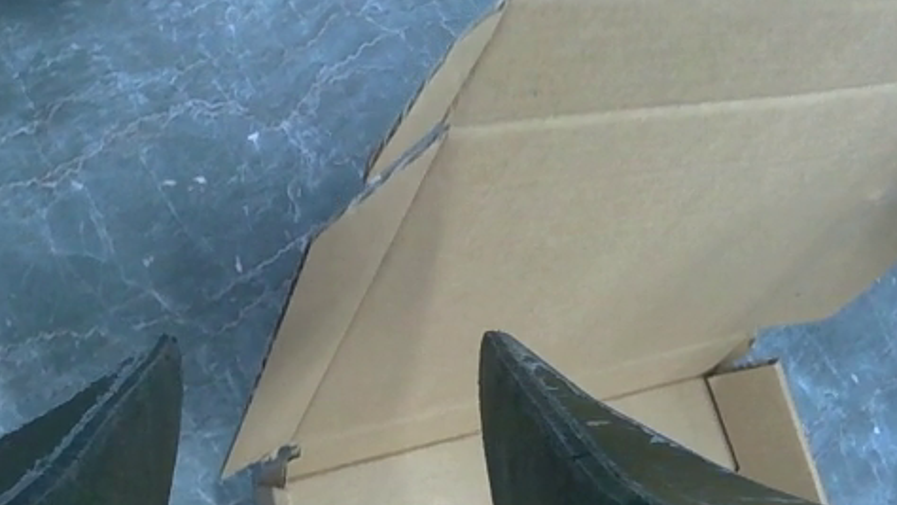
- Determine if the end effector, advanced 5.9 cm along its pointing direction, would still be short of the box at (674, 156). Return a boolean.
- false
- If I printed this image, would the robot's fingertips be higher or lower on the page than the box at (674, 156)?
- lower
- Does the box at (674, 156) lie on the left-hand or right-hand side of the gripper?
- right
